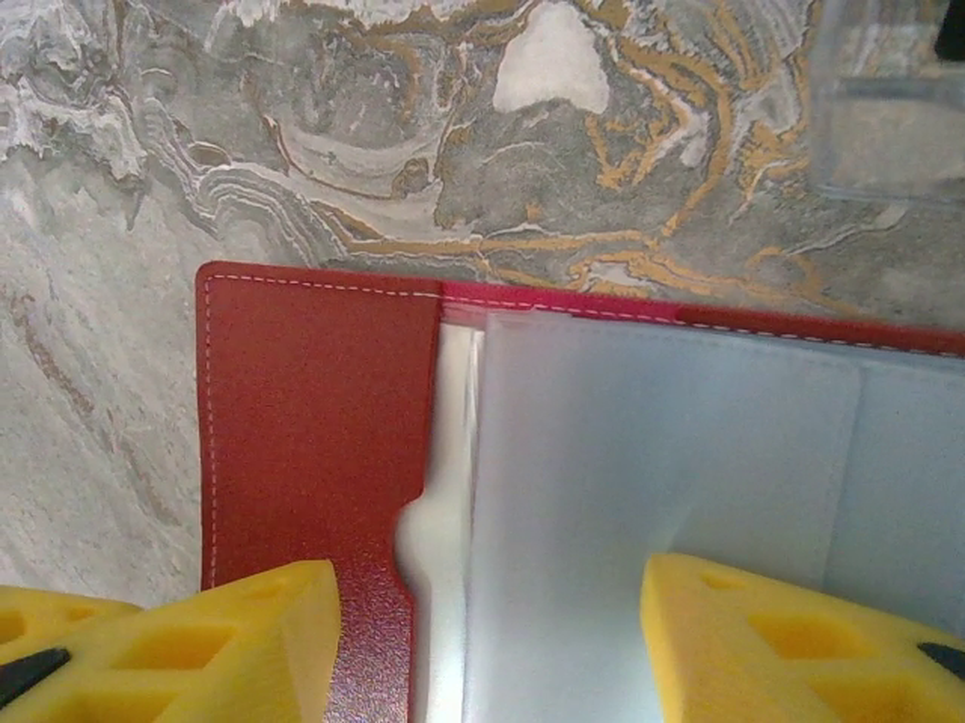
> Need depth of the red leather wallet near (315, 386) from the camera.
Roughly 12.1 centimeters.
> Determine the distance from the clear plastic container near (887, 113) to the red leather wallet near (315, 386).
Somewhere around 10.5 centimeters.
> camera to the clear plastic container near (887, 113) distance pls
I'd estimate 7.5 centimeters.
